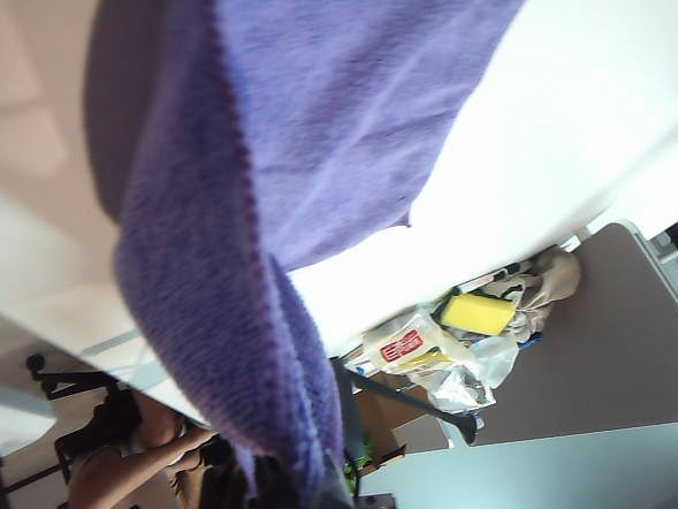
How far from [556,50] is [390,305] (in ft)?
1.63

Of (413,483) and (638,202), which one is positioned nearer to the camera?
(638,202)

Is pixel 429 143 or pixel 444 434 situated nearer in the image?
pixel 429 143

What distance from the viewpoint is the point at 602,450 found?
15.609ft

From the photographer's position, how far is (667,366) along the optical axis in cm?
78.2

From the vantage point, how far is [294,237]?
336 millimetres

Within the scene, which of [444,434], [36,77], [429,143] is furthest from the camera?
[444,434]

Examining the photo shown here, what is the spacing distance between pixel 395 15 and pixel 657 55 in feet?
0.83

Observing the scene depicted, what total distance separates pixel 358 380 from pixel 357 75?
31.43 inches

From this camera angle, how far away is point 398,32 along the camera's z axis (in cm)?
19.7

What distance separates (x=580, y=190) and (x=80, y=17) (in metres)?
0.58

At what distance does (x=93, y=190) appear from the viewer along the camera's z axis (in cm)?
21.8

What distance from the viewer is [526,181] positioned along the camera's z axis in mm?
476

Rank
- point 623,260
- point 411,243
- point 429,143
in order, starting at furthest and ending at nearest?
point 623,260 → point 411,243 → point 429,143

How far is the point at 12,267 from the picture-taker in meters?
0.24

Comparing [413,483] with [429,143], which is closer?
[429,143]

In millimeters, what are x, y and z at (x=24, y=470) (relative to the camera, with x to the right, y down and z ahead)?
(-1740, 1198, 2951)

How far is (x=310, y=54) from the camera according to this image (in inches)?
7.67

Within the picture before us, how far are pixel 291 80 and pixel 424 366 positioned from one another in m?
0.70

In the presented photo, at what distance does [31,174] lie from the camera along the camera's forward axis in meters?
0.20

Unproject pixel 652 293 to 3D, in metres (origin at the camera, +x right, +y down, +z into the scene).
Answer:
(0.470, 0.058, 0.769)

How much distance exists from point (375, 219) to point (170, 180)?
211mm

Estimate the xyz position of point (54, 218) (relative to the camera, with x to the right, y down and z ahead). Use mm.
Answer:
(-118, -15, 224)
